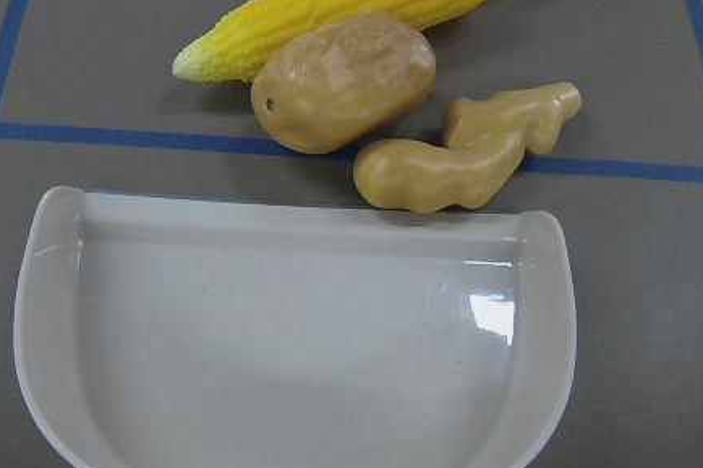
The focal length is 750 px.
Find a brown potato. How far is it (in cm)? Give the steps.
Position in the image: (349, 76)
Opposite edges: (262, 122), (423, 36)
Size in pixels = √((423 − 262)² + (122 − 36)²) = 183 px
Real size ≈ 8.7 cm
Distance = focal length × real size / size in pixels = 750 × 8.7 / 183 = 35.7 cm
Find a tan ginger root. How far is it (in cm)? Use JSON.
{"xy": [417, 177], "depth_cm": 35.1}
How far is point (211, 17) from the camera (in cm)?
42.5
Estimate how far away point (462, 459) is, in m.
0.32
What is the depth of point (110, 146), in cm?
38.2
